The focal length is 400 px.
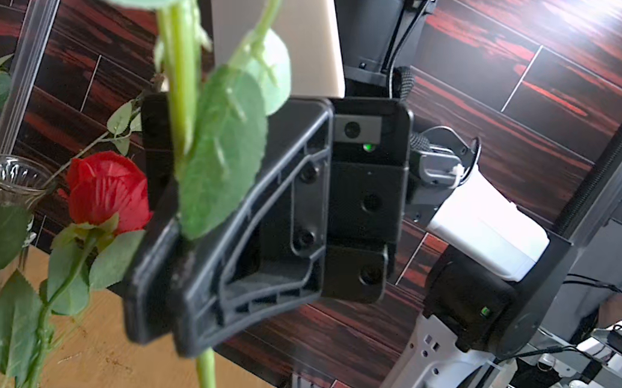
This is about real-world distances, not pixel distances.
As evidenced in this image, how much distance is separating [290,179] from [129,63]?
27.72 inches

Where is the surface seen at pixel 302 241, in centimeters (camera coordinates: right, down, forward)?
(-0.4, 1.4, 13.2)

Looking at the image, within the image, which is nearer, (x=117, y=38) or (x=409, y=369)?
(x=409, y=369)

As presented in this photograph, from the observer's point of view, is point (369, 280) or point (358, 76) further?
point (358, 76)

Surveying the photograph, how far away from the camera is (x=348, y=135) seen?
15.1cm

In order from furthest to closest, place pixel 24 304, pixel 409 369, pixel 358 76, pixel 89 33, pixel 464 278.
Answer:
pixel 89 33 → pixel 409 369 → pixel 464 278 → pixel 24 304 → pixel 358 76

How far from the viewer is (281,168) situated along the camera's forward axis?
0.385 feet

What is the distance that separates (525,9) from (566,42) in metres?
0.083

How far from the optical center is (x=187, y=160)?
0.080m

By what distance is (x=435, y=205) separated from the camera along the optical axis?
329mm

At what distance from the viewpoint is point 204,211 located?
0.267 ft

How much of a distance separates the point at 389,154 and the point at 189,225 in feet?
0.293

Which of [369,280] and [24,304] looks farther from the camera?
[24,304]

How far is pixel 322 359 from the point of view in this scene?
0.840 meters

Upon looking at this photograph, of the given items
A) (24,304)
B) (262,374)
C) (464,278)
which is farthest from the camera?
(262,374)

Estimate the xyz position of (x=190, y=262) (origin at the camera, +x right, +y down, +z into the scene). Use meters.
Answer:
(-0.026, 0.014, 0.083)

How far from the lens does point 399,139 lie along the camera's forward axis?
0.152m

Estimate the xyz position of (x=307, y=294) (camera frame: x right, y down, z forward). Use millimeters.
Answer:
(-2, 31, 135)

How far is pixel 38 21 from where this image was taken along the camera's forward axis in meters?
0.660

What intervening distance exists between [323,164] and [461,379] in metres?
0.417

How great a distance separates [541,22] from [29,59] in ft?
2.925

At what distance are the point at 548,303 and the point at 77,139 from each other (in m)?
0.764

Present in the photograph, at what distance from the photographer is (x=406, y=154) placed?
0.153m
